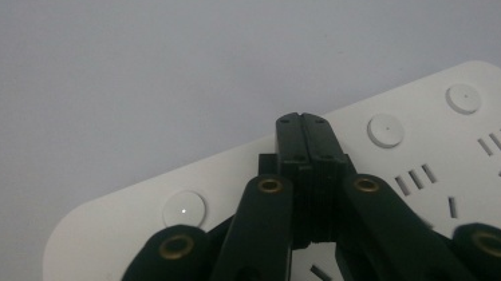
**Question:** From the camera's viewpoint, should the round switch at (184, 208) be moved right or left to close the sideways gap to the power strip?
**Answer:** Right.

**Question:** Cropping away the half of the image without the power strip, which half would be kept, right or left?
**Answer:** Right.

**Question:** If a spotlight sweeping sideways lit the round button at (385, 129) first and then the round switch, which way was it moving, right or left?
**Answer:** Left.

